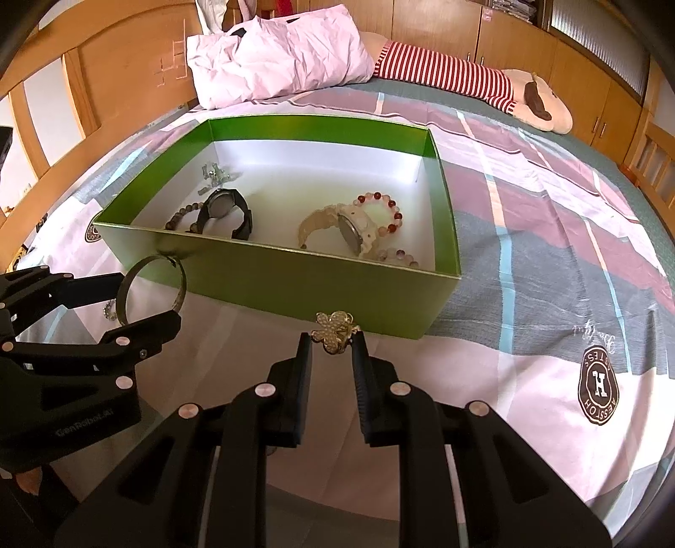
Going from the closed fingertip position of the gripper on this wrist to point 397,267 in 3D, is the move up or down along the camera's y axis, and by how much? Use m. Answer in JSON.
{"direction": "up", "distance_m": 0.040}

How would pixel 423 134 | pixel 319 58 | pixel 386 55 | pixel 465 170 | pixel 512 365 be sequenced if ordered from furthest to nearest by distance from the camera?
pixel 386 55
pixel 319 58
pixel 465 170
pixel 423 134
pixel 512 365

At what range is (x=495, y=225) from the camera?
0.247 m

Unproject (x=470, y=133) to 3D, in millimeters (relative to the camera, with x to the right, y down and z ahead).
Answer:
(282, -291, 424)

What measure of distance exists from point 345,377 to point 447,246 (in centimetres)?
10.2

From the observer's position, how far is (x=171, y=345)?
0.540 feet

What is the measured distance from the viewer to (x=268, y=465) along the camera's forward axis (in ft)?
0.396

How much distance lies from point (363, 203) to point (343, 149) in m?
0.075

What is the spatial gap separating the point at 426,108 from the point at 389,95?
0.416ft

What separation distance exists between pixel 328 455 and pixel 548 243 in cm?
31.6

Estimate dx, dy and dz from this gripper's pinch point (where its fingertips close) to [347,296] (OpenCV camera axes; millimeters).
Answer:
(7, -24, 15)

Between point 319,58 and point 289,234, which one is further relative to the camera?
point 319,58

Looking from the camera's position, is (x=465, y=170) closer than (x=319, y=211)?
No

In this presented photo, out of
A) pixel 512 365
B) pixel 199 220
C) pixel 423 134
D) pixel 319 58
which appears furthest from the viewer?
pixel 319 58

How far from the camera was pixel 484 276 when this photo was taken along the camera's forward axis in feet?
0.663

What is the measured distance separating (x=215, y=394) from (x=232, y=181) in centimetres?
24.4

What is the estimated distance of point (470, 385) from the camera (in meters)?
0.148

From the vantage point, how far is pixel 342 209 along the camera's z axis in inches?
7.62

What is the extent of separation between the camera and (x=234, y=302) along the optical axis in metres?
0.185

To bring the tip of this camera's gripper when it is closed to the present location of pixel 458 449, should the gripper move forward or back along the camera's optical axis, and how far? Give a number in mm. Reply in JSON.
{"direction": "back", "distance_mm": 71}

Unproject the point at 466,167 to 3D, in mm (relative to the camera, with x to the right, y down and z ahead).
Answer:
(194, -156, 322)

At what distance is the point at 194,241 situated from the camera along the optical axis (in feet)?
0.437

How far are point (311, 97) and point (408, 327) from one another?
60.1 cm

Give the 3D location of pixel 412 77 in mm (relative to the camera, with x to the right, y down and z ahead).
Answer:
(287, -715, 711)

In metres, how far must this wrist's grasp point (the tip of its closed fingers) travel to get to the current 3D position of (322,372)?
0.040

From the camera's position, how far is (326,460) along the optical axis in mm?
125

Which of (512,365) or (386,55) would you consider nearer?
(512,365)
